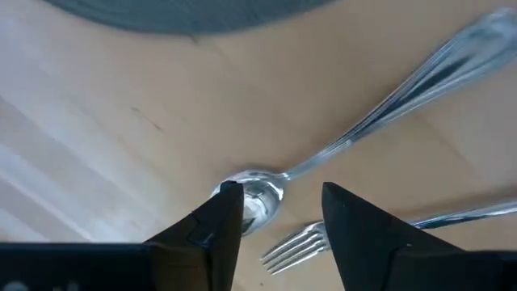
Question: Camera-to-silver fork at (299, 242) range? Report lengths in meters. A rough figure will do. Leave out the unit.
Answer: 0.19

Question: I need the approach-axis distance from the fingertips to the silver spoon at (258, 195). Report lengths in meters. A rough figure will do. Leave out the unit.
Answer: 0.05

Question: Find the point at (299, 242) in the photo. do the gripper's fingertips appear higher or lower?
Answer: Higher

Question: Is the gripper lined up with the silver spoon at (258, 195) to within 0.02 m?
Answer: No

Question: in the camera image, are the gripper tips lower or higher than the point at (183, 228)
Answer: Higher

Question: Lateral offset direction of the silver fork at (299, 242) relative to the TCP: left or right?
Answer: right

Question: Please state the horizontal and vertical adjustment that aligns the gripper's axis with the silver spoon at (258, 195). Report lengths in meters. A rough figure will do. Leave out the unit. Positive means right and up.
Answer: [-0.01, -0.03]

